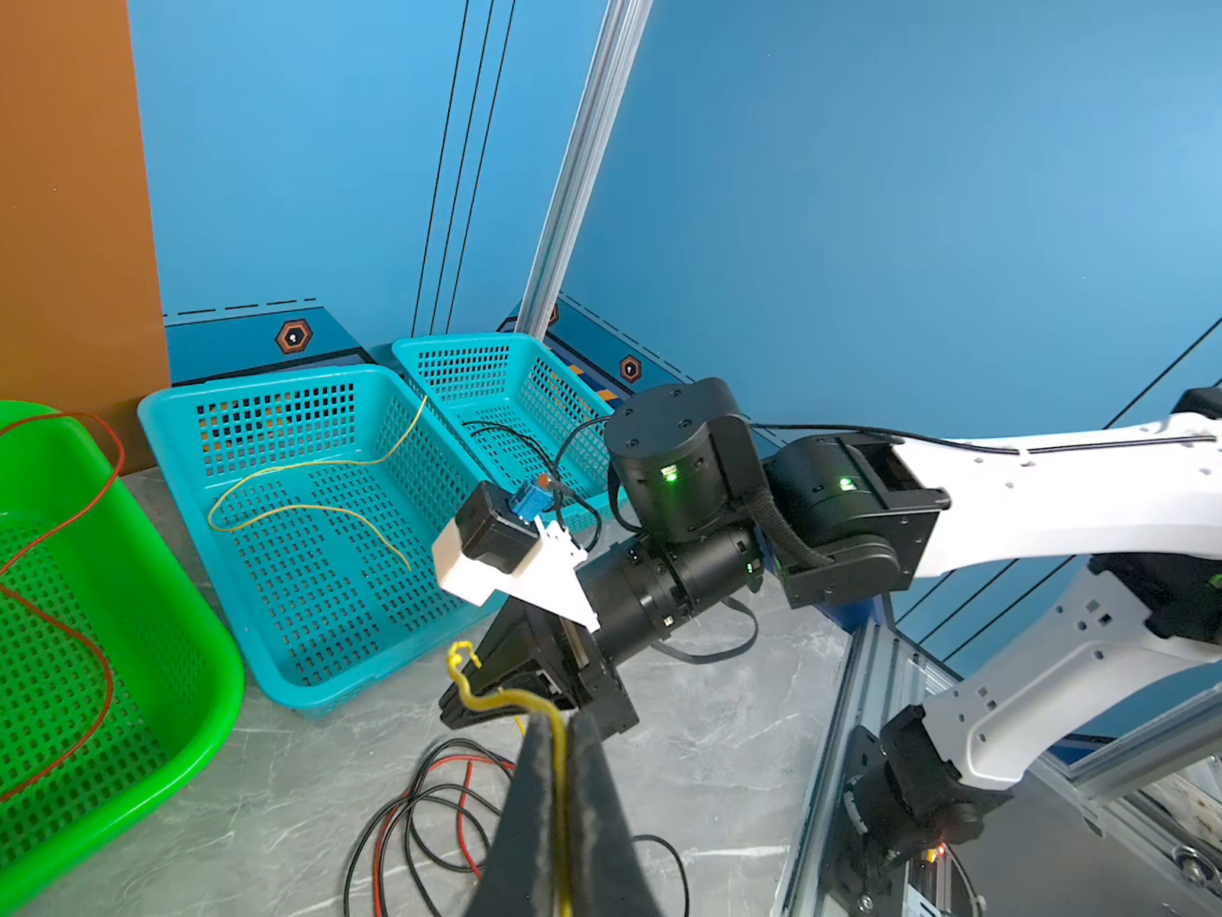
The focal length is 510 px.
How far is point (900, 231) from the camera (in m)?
0.62
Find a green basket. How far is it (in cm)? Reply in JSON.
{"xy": [103, 578], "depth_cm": 42.6}
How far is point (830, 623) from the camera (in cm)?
73.3
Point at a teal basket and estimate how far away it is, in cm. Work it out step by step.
Pixel: (332, 616)
Edges: (206, 568), (466, 453)
Apparent size = √((466 - 206)² + (568 - 453)²) = 284 px
True size ≈ 25.8 cm
Depth = focal length × true size / apparent size = 510 × 25.8 / 284 = 46.3 cm
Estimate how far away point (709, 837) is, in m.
0.46
